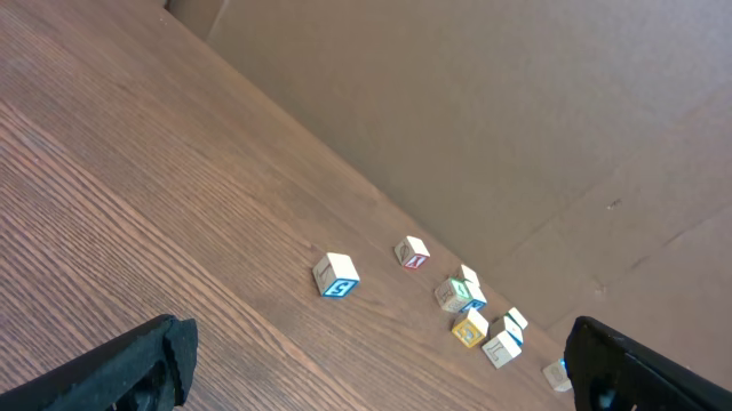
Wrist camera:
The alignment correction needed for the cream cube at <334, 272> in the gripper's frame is 31 millimetres to the left and 136 millimetres down.
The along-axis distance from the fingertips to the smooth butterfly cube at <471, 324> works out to 266 millimetres.
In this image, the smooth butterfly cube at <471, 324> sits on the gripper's right.
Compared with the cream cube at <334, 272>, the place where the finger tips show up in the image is lower.
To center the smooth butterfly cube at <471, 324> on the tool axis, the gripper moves 125 millimetres to the right and 251 millimetres down.
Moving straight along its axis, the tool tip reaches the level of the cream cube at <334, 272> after 214 millimetres.
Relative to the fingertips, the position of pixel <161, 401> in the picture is lower.
